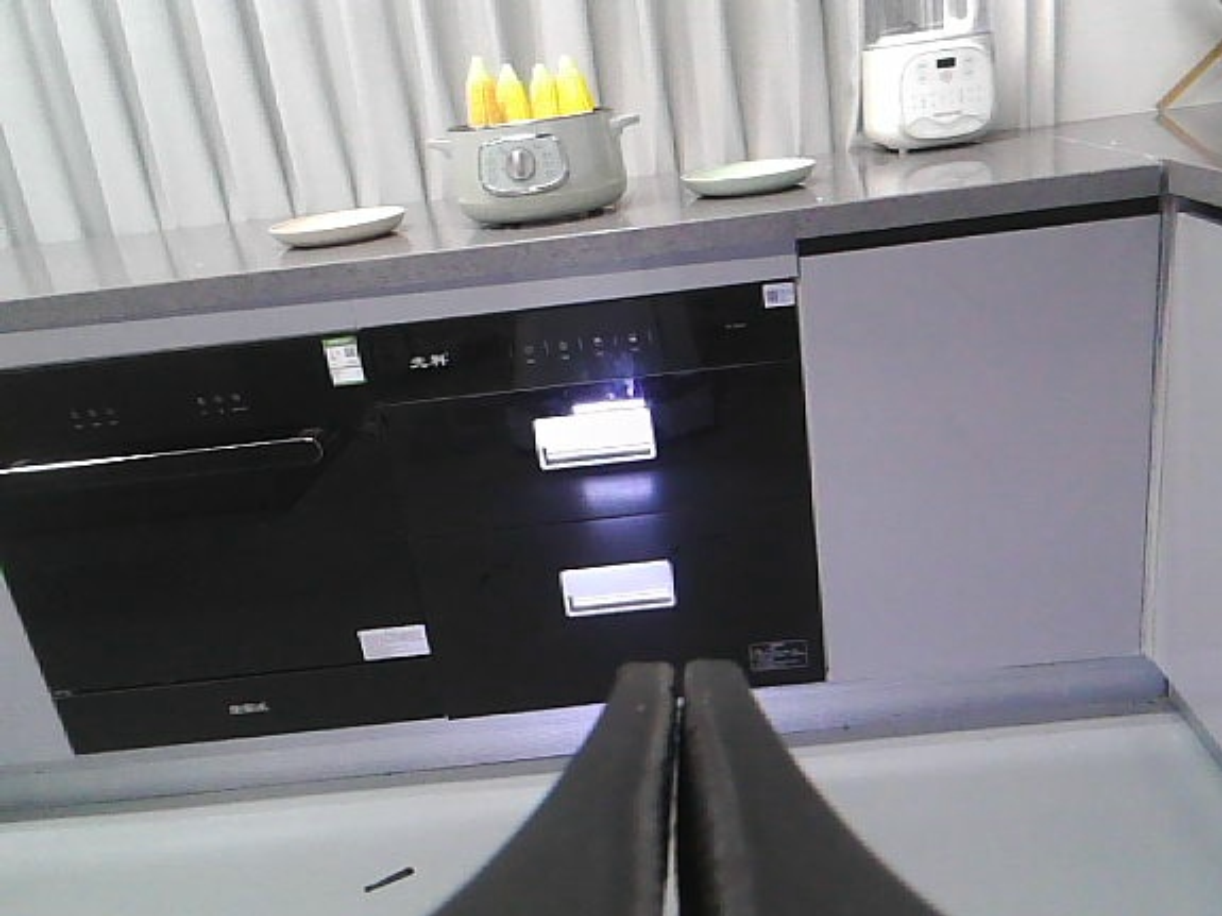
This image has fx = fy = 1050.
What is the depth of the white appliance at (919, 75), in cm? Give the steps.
Actual size ≈ 20.9 cm
Endpoints: (863, 75), (993, 75)
Apparent size = 993 − 863 = 130 px
Distance = focal length × actual size ÷ apparent size = 1050 × 20.9 ÷ 130 = 168.8 cm
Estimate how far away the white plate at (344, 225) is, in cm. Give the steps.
Actual size ≈ 18.3 cm
Endpoints: (271, 235), (400, 219)
Apparent size = √((400 − 271)² + (235 − 219)²) = 130 px
Distance = focal length × actual size ÷ apparent size = 1050 × 18.3 ÷ 130 = 147.8 cm
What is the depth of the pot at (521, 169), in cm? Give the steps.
Actual size ≈ 24.6 cm
Endpoints: (447, 179), (620, 158)
Apparent size = √((620 − 447)² + (179 − 158)²) = 174 px
Distance = focal length × actual size ÷ apparent size = 1050 × 24.6 ÷ 174 = 148.4 cm
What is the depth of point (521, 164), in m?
1.406
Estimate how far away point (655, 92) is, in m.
1.874
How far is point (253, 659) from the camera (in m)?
1.610
